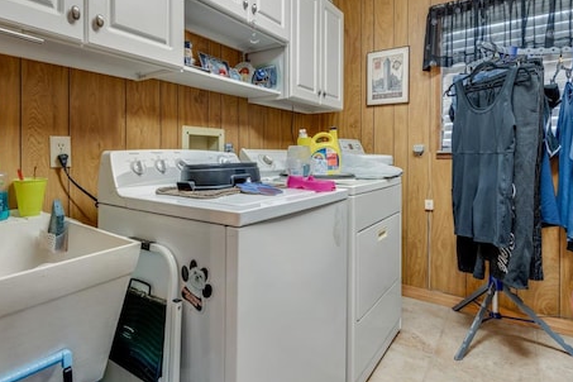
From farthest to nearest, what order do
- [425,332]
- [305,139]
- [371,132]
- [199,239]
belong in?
1. [371,132]
2. [425,332]
3. [305,139]
4. [199,239]

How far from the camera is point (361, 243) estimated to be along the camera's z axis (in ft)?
5.39

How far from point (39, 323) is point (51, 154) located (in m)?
0.77

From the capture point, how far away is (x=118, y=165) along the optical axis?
128 cm

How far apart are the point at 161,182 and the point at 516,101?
1.86 metres

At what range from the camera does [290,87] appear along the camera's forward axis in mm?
2109

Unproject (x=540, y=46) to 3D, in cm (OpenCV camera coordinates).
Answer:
(162, -94, 222)

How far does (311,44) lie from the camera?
228cm

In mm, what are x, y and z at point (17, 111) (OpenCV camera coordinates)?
(-1008, -297, 1218)

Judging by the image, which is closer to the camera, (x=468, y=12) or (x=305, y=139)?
(x=305, y=139)

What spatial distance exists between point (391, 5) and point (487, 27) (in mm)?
742

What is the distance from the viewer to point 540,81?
5.91 ft

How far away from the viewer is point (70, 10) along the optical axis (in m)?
0.99

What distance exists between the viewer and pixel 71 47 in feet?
3.61

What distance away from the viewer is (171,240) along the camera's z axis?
1.09 m

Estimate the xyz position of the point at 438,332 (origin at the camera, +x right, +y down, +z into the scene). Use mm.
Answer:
(952, 880, 2321)

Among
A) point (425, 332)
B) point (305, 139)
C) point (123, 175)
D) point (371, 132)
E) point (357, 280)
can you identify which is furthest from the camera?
point (371, 132)

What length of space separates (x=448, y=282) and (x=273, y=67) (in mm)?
2021

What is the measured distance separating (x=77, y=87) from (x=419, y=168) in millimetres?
2344

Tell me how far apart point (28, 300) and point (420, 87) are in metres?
2.69

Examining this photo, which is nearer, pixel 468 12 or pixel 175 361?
pixel 175 361

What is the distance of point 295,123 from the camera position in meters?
2.92

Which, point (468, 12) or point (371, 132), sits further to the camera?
point (371, 132)
